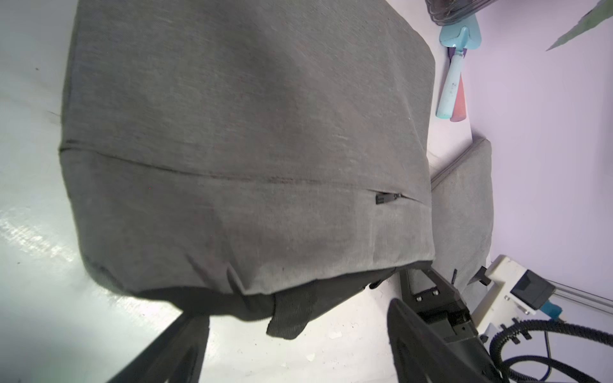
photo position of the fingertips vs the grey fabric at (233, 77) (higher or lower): lower
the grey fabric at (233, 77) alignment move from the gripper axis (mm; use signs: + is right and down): -42, -86
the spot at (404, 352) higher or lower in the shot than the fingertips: lower
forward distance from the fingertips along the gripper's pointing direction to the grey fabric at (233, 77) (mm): 82
